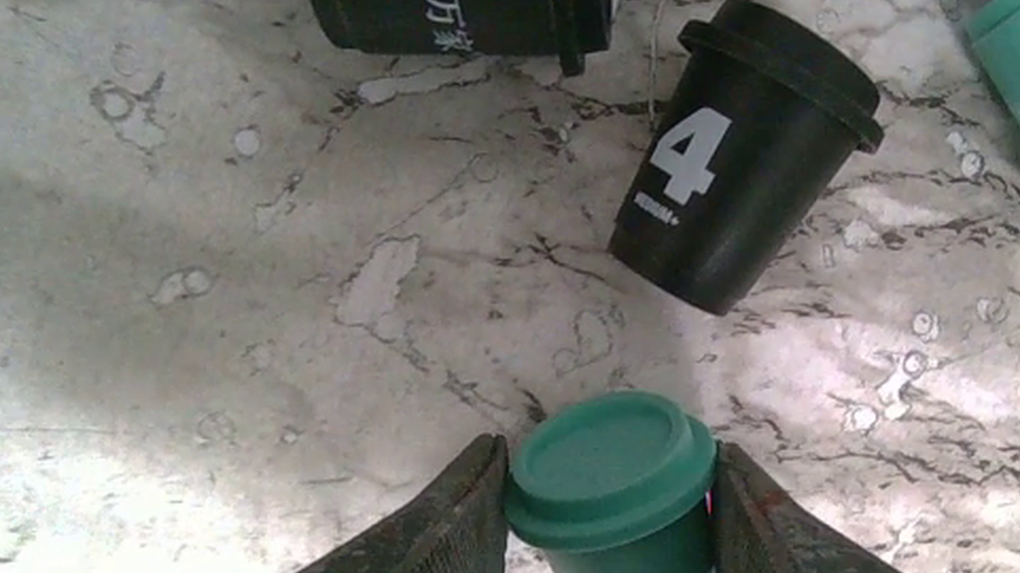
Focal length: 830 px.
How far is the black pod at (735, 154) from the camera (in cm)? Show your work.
Physical size ≈ 4.3 cm
Endpoints: (651, 281), (815, 36)
Apparent size = √((815 - 651)² + (281 - 36)²) = 295 px
Depth = focal length × physical size / apparent size = 830 × 4.3 / 295 = 12.1 cm
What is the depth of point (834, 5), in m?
0.152
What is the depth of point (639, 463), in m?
0.129
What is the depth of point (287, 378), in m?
0.146
